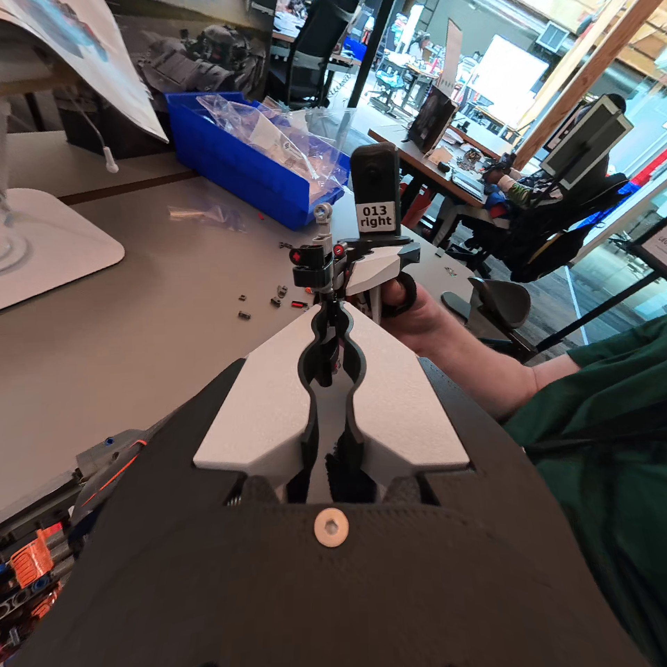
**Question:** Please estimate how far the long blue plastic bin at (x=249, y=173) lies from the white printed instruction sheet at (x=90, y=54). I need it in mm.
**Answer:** 225 mm

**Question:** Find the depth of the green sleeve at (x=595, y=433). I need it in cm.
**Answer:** 28.0 cm

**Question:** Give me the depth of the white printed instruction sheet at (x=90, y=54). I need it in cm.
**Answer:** 28.7 cm

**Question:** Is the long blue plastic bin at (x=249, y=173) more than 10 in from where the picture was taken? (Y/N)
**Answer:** Y

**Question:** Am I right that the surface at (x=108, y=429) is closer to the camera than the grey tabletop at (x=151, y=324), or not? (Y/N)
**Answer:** Y

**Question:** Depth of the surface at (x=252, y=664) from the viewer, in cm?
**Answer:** 3.6 cm

